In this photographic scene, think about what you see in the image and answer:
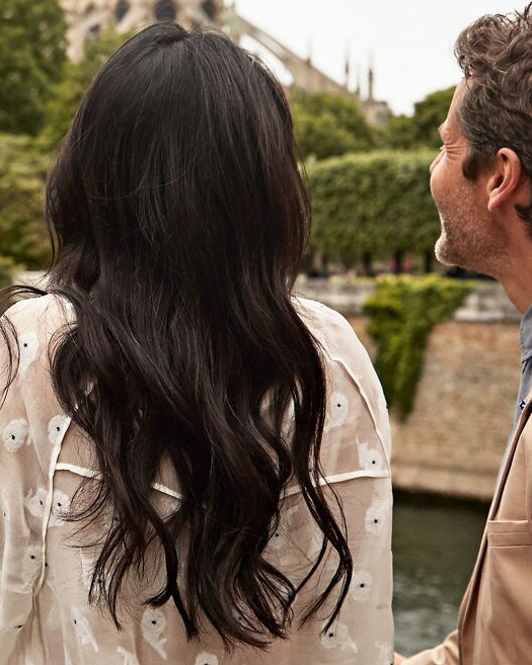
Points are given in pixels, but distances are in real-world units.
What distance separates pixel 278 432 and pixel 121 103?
14.8 inches

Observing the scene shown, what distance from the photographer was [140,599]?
1552mm

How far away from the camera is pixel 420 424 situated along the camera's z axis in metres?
22.1

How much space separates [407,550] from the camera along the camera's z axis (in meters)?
18.3

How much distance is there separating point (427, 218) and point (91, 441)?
23.8m

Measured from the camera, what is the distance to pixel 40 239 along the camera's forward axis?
101 ft

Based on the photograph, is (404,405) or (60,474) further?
(404,405)

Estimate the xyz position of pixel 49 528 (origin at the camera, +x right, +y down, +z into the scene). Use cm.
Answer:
(-22, 20, 156)

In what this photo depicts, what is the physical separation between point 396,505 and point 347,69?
1512 inches

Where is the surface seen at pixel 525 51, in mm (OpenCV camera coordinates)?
(287, -311, 1649)

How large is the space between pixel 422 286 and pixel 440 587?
6.59 metres

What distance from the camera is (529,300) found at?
1.77 metres

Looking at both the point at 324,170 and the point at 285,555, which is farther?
the point at 324,170

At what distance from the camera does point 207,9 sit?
181 feet

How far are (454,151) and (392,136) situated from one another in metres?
42.9

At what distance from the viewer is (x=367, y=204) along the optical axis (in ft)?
86.7

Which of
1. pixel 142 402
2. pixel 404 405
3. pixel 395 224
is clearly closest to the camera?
pixel 142 402

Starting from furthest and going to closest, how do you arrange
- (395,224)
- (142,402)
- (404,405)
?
(395,224), (404,405), (142,402)

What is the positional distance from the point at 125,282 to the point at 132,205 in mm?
79

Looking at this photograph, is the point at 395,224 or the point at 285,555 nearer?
the point at 285,555

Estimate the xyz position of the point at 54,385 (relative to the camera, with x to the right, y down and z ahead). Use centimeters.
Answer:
(-21, 5, 151)

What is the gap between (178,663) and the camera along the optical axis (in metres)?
1.58

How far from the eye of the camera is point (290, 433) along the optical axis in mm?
1562
